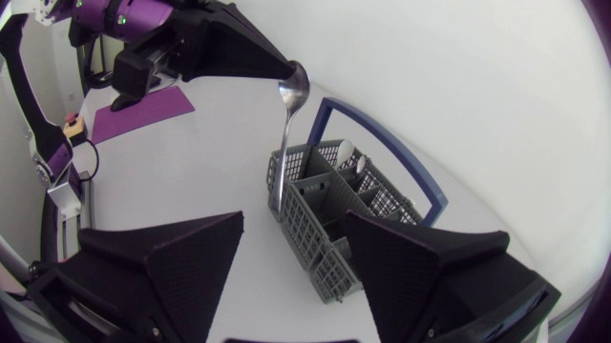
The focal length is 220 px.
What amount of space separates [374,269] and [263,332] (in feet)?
0.79

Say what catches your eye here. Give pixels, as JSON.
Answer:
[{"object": "spoon", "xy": [284, 143]}]

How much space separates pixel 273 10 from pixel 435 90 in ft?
3.05

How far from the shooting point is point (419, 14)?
1.635ft

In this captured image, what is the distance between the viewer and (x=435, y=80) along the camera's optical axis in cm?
55.2

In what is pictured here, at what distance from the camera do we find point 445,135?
584 mm

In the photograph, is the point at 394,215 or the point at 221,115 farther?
the point at 221,115

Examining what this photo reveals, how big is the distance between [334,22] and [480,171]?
0.78 meters

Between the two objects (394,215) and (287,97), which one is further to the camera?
(394,215)

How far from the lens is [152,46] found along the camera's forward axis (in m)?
0.09

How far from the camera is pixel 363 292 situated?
0.923 ft

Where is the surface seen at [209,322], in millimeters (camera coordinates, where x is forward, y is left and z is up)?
(67, 37, -69)

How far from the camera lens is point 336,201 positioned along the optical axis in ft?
1.04

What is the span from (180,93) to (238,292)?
679 mm

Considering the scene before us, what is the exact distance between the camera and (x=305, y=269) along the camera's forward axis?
299 millimetres

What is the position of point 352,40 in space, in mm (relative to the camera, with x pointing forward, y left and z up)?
(729, -216, 466)

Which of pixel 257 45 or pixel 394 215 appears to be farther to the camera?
pixel 394 215

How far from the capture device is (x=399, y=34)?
58.4 cm
